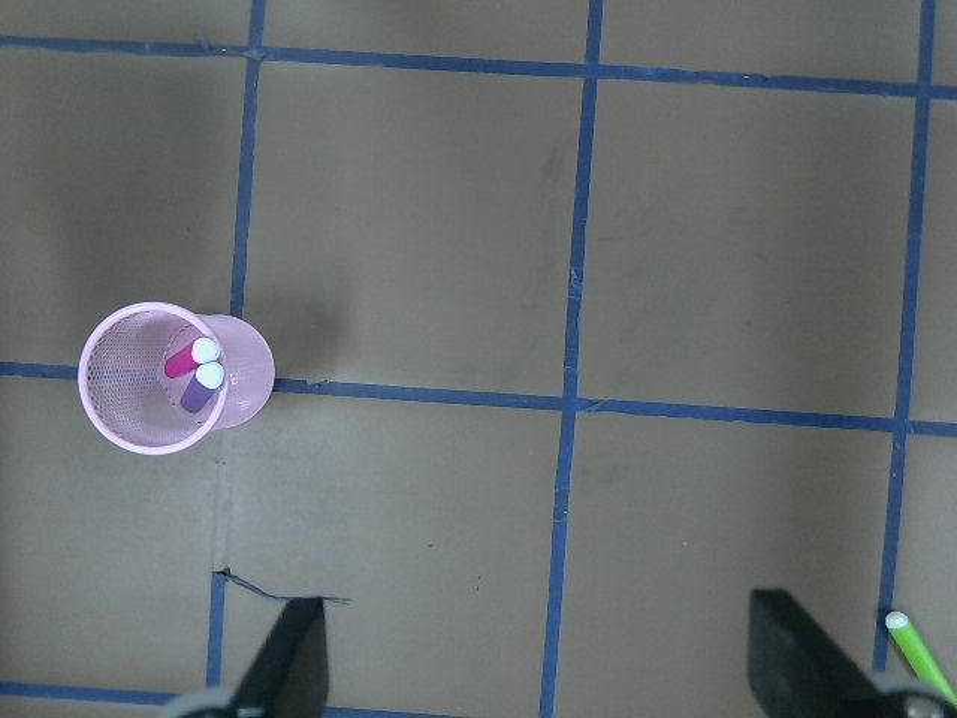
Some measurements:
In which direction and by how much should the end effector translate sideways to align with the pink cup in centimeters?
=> left 24.2 cm
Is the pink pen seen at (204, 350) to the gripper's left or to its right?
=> left
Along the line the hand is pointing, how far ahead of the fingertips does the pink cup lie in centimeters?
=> roughly 29.0 cm
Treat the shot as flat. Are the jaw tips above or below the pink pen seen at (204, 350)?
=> below
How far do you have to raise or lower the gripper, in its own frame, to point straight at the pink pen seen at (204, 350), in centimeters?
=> up 4.2 cm
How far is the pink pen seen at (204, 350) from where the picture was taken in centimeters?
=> roughly 38.9 cm
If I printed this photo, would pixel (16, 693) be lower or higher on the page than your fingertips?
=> lower
